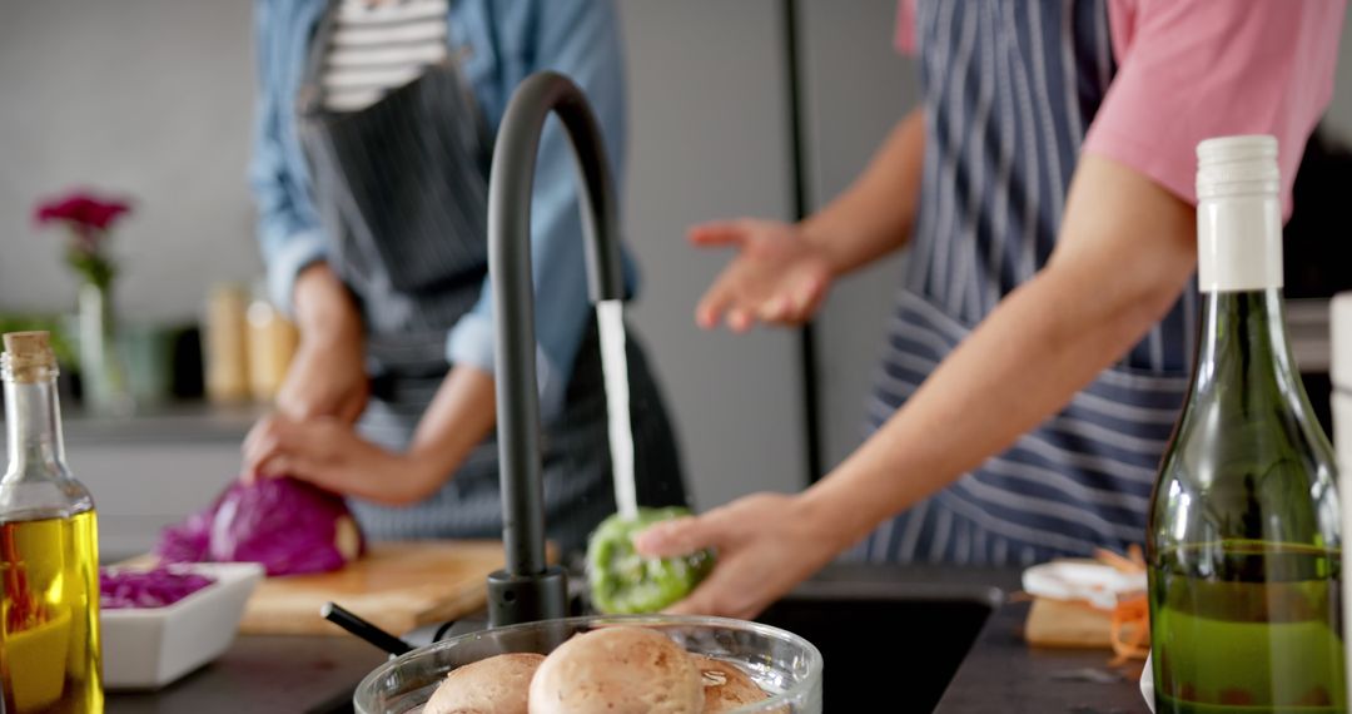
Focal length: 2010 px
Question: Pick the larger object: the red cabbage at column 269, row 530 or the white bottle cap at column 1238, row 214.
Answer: the red cabbage

